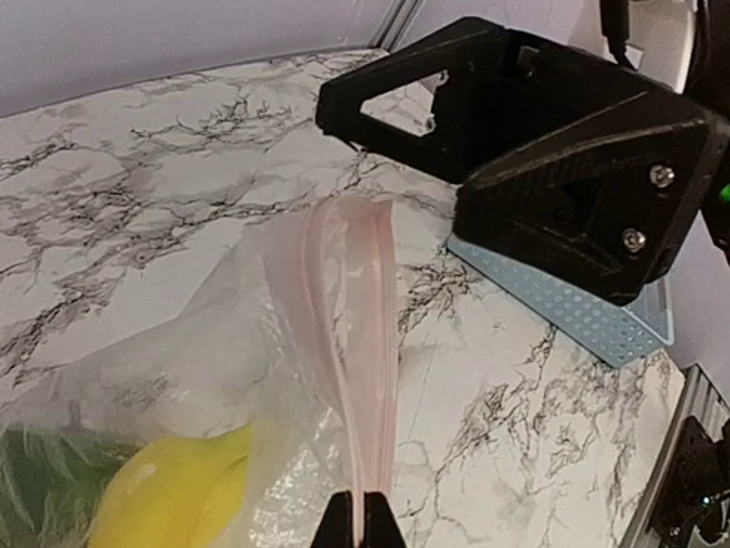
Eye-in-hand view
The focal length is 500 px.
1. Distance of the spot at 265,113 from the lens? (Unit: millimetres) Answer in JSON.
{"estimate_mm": 548}
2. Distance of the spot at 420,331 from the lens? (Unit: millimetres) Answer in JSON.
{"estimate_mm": 466}
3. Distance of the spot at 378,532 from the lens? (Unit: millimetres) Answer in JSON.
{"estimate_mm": 76}
